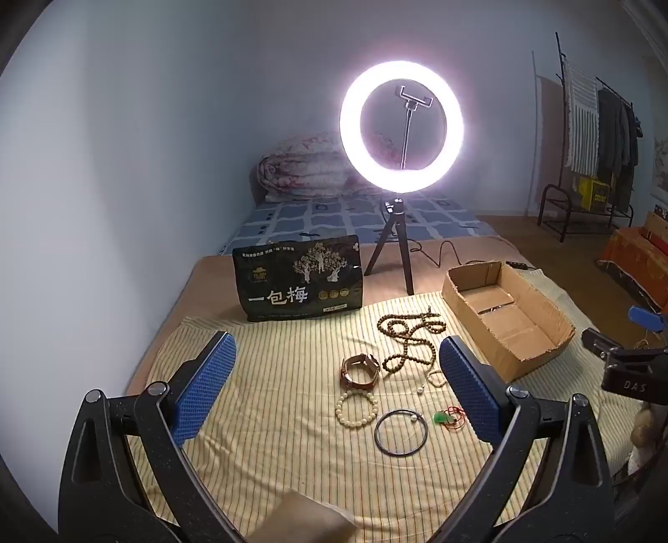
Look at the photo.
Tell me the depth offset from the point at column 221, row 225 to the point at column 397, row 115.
61.7cm

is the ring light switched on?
Yes, it's glowing bright white.

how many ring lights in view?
Just one.

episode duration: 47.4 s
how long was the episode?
47.4 s

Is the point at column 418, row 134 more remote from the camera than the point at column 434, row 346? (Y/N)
Y

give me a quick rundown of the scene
A gripper with blue textured pads is over a bed covered with a striped cloth, where some jewelry, a watch, a dark printed bag and an open cardboard box are laid out. A lit ring light on a tripod stands behind them. Folded bedding is at the back and a clothes rack stands on the right.

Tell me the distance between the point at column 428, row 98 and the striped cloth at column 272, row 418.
59.5cm

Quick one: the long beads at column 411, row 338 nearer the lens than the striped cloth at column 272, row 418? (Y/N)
N

